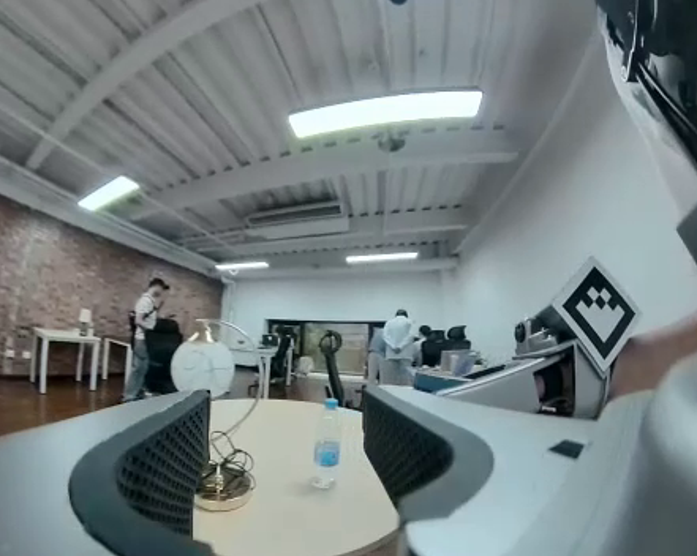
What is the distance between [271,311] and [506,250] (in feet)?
16.591

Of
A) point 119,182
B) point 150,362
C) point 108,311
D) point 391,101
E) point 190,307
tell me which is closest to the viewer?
point 391,101

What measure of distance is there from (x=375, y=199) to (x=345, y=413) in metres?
3.139

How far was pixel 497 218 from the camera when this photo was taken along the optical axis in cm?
319.8

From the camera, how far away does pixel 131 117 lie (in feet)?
4.608

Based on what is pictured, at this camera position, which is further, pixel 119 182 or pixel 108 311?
pixel 108 311

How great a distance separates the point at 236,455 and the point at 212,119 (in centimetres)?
257.8

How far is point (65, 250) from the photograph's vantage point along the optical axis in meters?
1.927

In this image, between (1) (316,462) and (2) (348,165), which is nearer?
(1) (316,462)

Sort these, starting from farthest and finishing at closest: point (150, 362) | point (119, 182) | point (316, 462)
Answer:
point (150, 362)
point (119, 182)
point (316, 462)

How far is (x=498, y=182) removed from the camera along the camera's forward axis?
9.094 ft

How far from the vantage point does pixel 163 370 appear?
1972 mm

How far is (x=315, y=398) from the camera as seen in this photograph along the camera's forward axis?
12.606 feet

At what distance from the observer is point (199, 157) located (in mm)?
2224

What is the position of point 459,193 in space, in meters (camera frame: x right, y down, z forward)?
(1.688, -1.227, 3.451)

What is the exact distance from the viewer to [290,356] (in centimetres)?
452.9

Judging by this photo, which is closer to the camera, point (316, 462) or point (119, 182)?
point (316, 462)

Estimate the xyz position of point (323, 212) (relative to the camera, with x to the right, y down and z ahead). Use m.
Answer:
(-0.332, -0.917, 3.242)

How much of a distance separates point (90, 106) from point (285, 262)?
4944 mm

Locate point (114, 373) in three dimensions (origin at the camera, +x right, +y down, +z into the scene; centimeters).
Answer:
(-396.5, 179.8, 273.2)

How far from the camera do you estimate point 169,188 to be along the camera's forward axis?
2.640m

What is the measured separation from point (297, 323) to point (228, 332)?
6.644 ft

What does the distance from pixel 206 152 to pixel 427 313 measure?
16.911 feet
